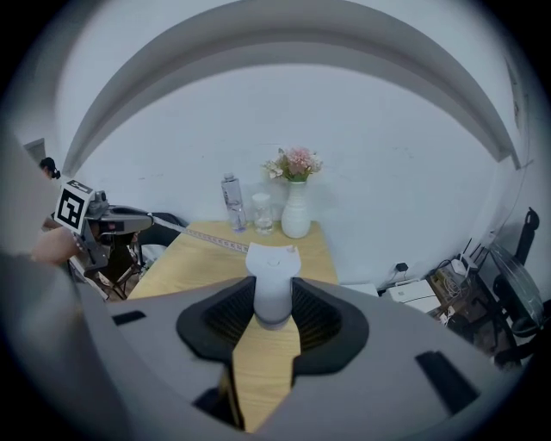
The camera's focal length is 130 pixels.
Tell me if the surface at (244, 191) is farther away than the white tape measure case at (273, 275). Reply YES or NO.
YES
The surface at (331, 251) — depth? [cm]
61.8cm, roughly.
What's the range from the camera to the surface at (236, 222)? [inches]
Roughly 18.9in.
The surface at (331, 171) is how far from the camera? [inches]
Approximately 17.3in.
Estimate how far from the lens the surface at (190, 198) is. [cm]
54.2cm.
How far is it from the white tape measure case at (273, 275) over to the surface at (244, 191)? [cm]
It's about 44.3cm.
